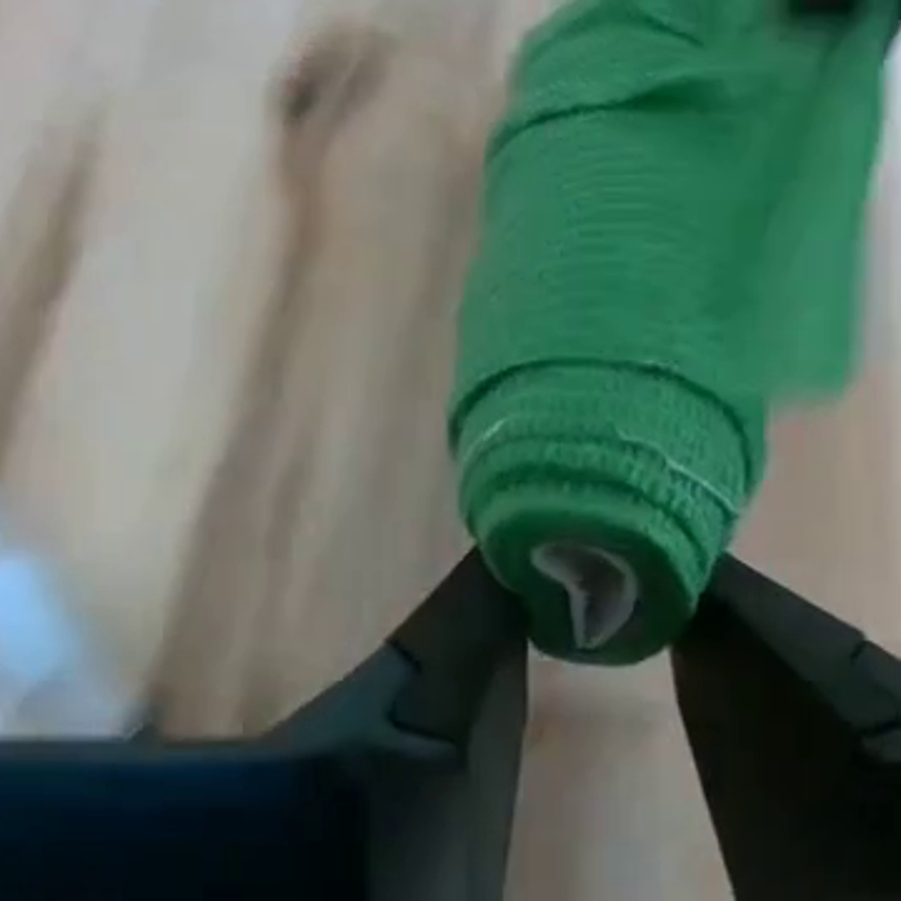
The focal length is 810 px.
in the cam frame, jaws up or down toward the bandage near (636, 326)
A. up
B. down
A. up
